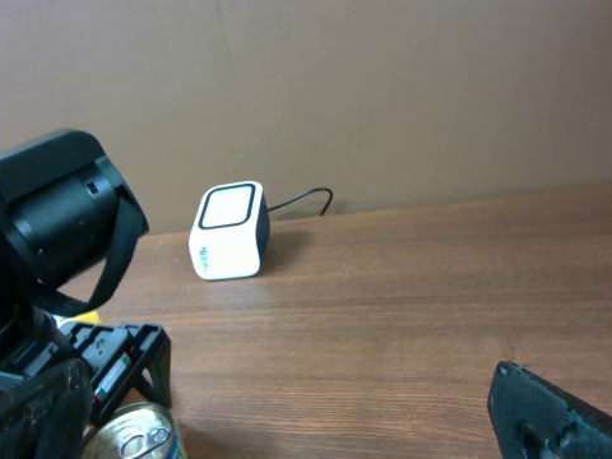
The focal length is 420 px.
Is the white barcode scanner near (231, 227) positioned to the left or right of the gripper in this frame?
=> Easy: left.
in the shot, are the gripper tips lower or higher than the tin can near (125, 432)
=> In the shot, the gripper tips appear higher than the tin can near (125, 432).
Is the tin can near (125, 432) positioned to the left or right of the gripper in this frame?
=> Easy: left.
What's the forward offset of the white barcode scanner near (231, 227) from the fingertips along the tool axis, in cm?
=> Around 40.1 centimetres to go.
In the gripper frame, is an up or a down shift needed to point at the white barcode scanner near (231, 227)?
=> It's down.
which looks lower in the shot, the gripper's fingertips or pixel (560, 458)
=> In the shot, pixel (560, 458) appears lower than the gripper's fingertips.
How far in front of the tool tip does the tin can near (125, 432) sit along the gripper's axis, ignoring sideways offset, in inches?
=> Something like 3.8 inches.
